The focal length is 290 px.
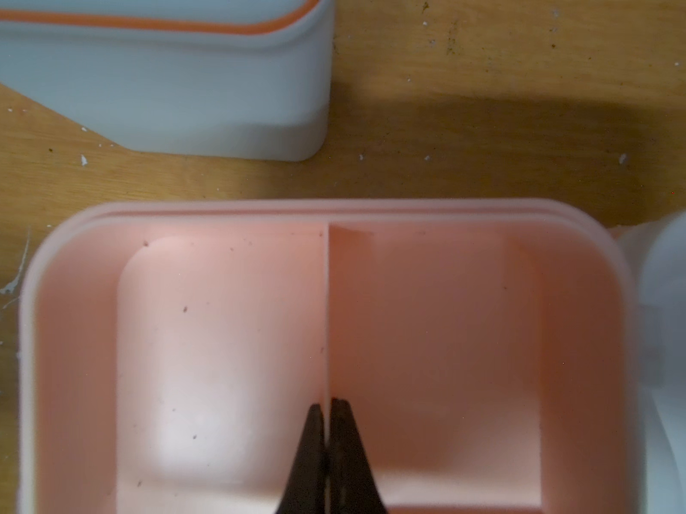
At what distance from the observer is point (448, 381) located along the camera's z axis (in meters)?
0.110

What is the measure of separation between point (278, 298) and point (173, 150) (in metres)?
0.148

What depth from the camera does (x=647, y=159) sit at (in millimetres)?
221

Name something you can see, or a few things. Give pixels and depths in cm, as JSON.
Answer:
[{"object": "thin divider", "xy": [326, 312], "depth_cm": 9.7}]

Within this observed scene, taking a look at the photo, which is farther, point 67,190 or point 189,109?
point 67,190

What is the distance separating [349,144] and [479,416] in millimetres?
167

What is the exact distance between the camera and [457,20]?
21.3 cm

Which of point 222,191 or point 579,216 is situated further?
point 222,191

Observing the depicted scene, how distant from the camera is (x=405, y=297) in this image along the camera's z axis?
4.29 inches

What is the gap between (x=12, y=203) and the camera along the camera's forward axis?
188 mm

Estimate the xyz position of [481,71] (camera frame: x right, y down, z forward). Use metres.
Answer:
(0.098, -0.124, 0.214)

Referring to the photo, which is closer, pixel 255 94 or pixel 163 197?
pixel 255 94

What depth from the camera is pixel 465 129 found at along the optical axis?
21.2cm

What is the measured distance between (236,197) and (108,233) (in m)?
0.119

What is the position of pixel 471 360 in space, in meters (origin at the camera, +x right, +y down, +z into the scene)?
(0.046, 0.035, 0.109)

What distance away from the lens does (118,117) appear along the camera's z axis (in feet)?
0.447

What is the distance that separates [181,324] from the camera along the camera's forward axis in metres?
0.104

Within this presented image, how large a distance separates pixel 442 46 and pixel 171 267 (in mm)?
226
